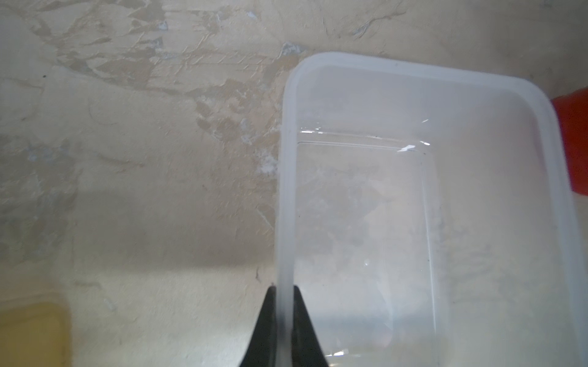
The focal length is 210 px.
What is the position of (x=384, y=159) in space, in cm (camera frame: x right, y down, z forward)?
(7.5, -1.3, 15.3)

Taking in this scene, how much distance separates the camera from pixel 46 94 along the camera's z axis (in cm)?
15.5

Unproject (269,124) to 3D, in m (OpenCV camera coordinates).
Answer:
(-0.012, -0.041, 0.167)

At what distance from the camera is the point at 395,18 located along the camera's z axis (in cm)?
19.7

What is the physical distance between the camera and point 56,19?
16.6 centimetres

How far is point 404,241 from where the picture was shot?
0.524 ft

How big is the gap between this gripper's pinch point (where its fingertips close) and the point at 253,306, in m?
0.06

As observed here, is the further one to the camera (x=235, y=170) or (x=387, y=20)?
(x=387, y=20)

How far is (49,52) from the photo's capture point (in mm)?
161

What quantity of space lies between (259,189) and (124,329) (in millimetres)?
122

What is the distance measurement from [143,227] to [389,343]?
19.2 cm

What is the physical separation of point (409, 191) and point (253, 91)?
0.14 meters

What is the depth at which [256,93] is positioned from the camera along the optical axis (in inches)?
6.72

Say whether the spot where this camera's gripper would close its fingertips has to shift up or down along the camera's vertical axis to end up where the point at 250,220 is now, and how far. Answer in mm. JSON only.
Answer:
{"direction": "up", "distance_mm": 21}

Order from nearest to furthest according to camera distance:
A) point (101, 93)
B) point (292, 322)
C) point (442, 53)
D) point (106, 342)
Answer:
point (292, 322) < point (106, 342) < point (101, 93) < point (442, 53)

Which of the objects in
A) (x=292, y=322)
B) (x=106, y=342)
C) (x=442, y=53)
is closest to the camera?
(x=292, y=322)

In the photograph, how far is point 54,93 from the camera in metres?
0.16

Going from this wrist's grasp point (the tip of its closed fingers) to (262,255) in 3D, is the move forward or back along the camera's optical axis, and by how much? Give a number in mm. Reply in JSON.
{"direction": "forward", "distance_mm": 54}

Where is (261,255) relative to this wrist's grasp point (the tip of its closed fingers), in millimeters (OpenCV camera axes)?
(-16, 2, 54)

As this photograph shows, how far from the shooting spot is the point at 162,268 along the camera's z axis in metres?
0.14

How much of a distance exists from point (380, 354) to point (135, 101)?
254mm

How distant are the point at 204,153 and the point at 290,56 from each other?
10.8cm

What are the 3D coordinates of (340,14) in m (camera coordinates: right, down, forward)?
(0.053, -0.144, 0.192)

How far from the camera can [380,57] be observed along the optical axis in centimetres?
18.8

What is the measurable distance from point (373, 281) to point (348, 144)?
97 millimetres

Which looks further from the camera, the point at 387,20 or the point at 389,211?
the point at 387,20

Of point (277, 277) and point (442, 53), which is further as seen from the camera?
point (442, 53)
